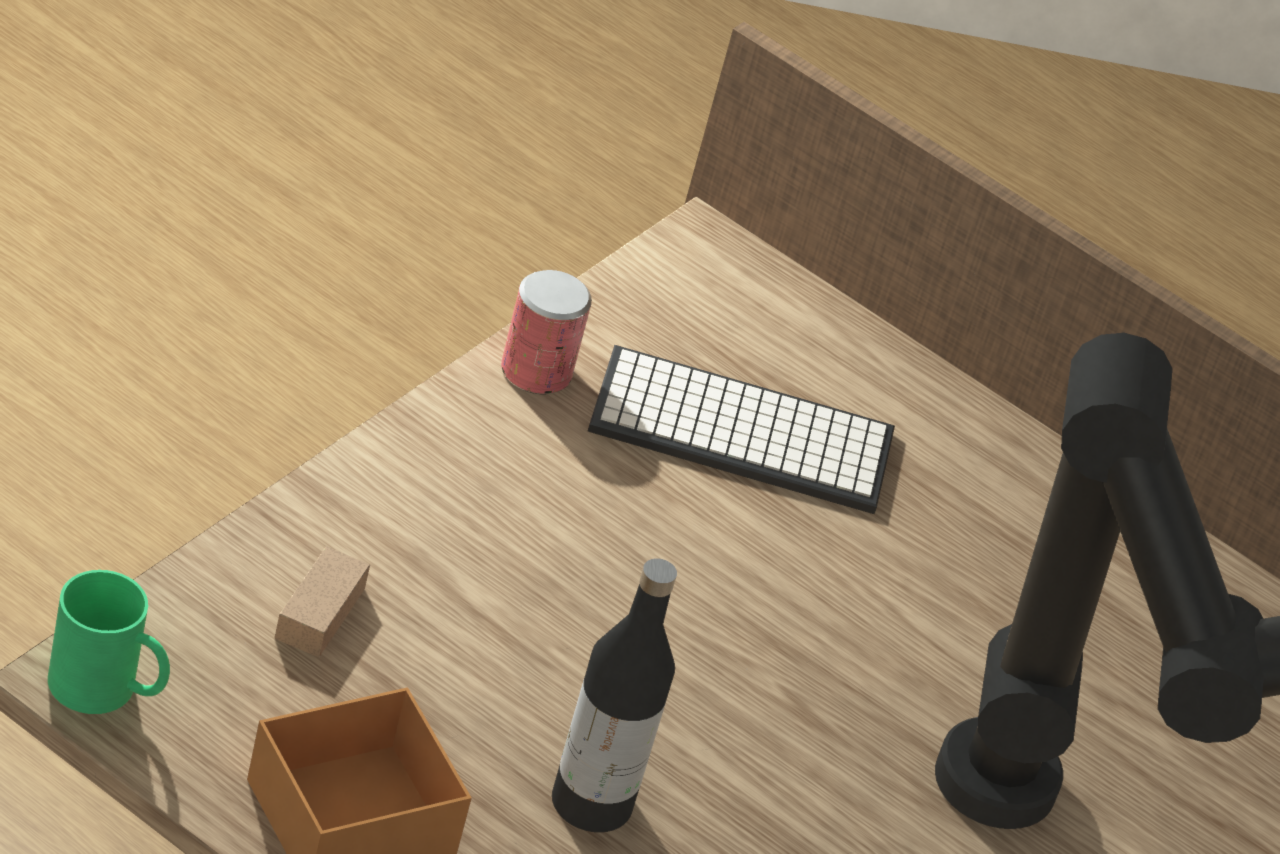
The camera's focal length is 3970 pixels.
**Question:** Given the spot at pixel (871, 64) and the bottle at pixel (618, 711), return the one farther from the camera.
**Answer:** the spot at pixel (871, 64)

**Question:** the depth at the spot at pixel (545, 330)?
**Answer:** 3.97 m

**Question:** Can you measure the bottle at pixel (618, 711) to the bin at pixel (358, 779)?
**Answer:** 0.26 m

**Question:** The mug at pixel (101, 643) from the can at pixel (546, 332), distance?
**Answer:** 0.65 m

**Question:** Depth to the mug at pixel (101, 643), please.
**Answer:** 3.53 m

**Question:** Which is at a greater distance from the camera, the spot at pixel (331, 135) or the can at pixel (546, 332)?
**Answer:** the spot at pixel (331, 135)

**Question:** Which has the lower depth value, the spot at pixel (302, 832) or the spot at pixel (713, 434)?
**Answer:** the spot at pixel (302, 832)

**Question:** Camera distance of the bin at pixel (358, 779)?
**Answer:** 3.59 m

